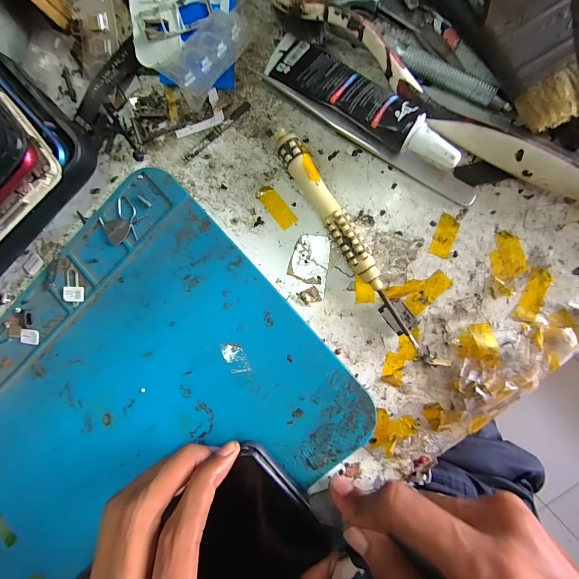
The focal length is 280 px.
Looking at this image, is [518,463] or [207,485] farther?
[518,463]

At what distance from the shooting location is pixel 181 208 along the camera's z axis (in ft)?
0.534

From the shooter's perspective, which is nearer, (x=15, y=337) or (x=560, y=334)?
(x=560, y=334)

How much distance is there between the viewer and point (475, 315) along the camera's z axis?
140mm

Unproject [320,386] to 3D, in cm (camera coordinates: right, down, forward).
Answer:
(1.8, 5.3, 15.4)

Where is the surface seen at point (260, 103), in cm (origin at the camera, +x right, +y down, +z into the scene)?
(-1.5, -10.1, 15.5)

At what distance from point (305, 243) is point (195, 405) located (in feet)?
0.372

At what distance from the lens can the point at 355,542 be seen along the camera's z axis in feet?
0.453

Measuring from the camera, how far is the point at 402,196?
14.4 cm

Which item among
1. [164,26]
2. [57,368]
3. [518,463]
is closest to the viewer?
[164,26]

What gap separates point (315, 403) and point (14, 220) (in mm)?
179

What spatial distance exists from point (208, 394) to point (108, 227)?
0.114m

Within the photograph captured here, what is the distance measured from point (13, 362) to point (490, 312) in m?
0.285

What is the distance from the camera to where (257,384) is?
16.0 centimetres

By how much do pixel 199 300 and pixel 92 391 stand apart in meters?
0.092

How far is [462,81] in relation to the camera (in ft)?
0.429

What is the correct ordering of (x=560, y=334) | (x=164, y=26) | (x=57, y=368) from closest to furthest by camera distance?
(x=560, y=334)
(x=164, y=26)
(x=57, y=368)

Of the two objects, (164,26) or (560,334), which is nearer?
(560,334)

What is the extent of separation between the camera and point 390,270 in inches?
5.77

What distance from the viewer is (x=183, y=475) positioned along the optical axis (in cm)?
13.7

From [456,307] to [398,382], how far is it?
4.9cm

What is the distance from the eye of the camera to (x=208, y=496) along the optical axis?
0.130 m

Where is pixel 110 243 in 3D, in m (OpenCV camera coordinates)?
(-0.105, -0.027, 0.172)
